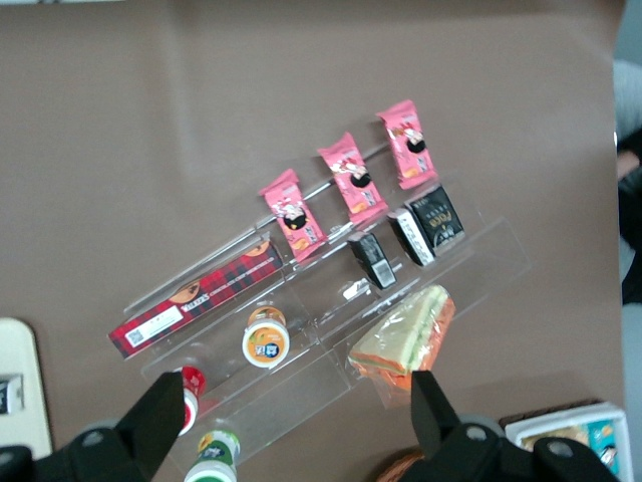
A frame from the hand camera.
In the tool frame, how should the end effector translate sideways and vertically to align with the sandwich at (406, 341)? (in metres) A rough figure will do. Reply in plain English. The alignment correction needed for the sandwich at (406, 341) in the gripper frame is 0.09 metres to the right and 0.08 metres down.
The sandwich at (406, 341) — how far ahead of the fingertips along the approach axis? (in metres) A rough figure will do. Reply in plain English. Counting only the direction the gripper points, the sandwich at (406, 341) is ahead of the jaw tips by 0.24 metres.
